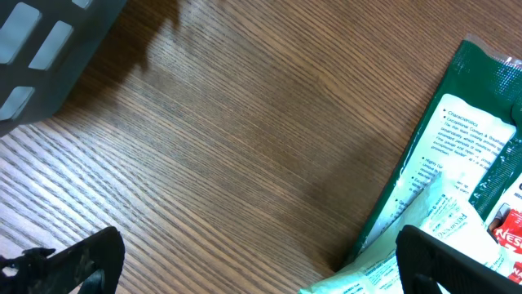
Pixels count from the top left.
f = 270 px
The green packet near 466,138 — how far ahead of the fingertips along the approach axis? Answer: 9.0 centimeters.
Is the green packet near 466,138 right of the gripper or left of it? Answer: Right.
